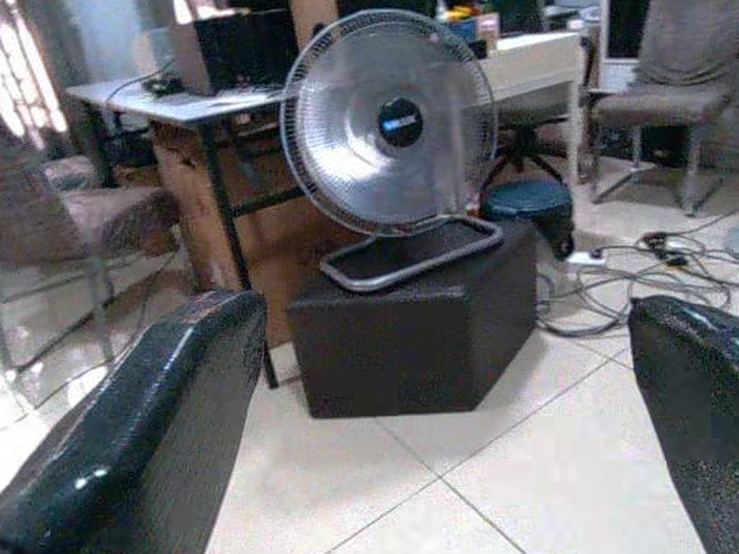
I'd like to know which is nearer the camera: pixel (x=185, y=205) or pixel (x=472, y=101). pixel (x=472, y=101)
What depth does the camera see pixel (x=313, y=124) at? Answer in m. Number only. 1.038
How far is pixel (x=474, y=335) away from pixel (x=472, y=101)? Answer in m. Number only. 0.466
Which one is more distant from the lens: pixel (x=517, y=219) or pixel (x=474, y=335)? pixel (x=517, y=219)
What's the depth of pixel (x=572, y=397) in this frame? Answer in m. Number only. 1.151
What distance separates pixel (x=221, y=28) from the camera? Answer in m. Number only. 1.226
